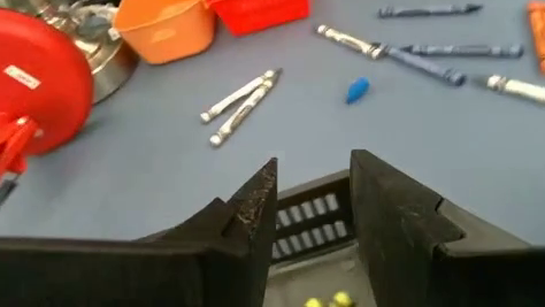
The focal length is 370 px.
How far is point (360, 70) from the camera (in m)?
0.329
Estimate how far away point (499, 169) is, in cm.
23.1
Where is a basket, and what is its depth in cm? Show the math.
Pixel: (163, 20)
Endpoints: (114, 27), (204, 1)
Size in pixels = sqrt((204 - 114)^2 + (27 - 1)^2) = 94 px
Actual size ≈ 10.3 cm
Depth = focal length * actual size / size in pixels = 370 * 10.3 / 94 = 40.5 cm
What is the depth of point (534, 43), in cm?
29.4
